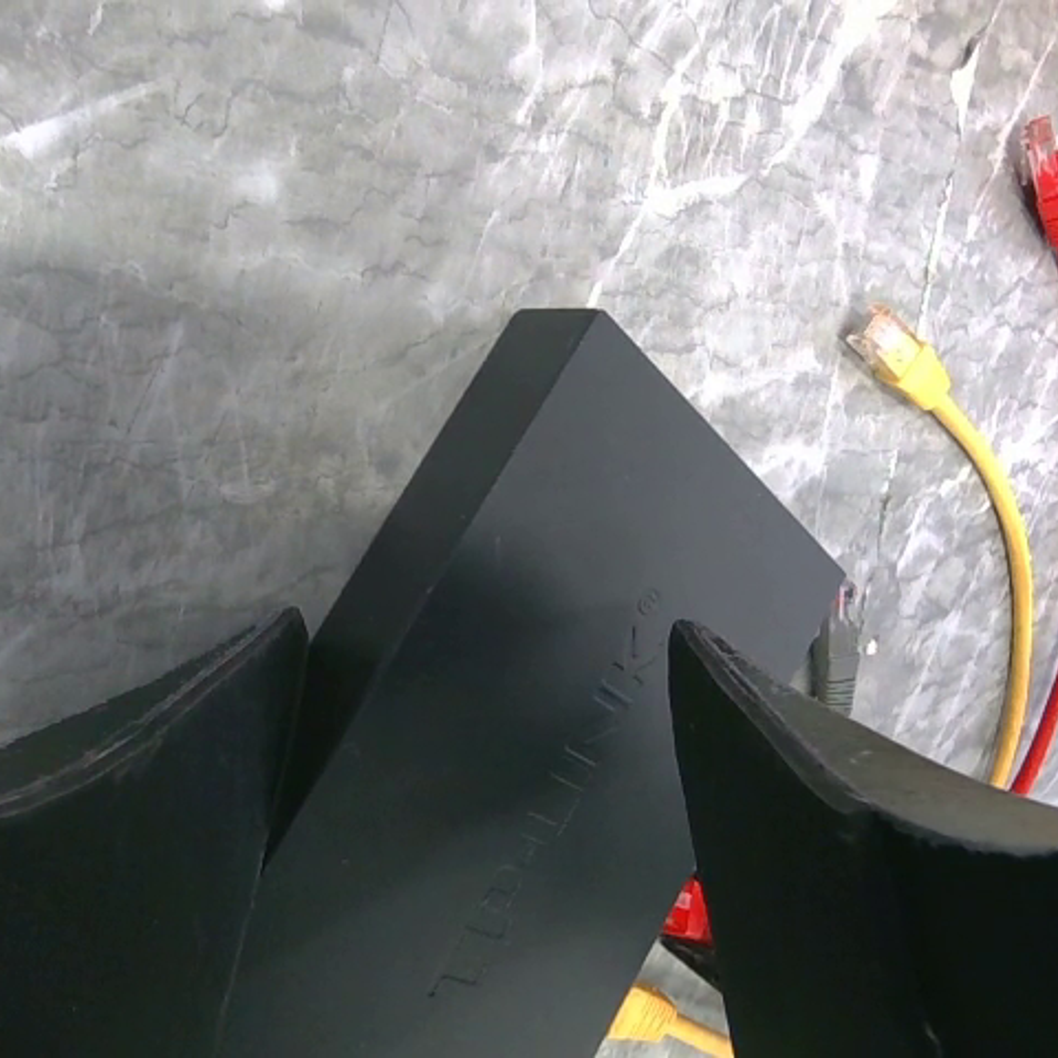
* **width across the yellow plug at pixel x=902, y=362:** 1.4cm
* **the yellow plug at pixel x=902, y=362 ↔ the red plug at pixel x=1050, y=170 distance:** 9.0cm
